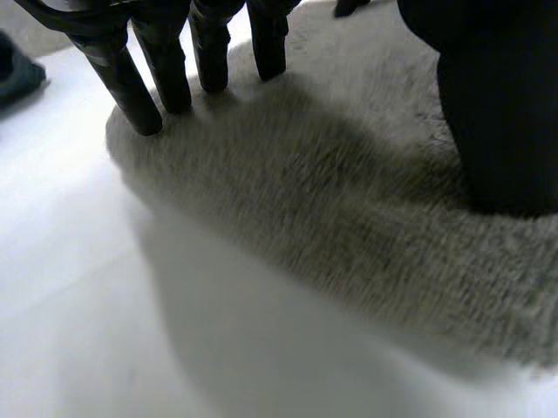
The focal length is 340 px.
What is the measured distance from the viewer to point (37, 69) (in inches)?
14.19

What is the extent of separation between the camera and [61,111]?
301 mm

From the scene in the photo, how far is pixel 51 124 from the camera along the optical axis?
0.925 ft

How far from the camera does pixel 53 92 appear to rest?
1.129 ft

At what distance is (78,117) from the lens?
281 millimetres

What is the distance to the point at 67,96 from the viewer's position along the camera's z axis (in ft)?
1.076

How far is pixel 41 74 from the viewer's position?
0.369 m

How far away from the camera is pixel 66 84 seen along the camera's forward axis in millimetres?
355

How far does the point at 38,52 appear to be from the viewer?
1.694 feet
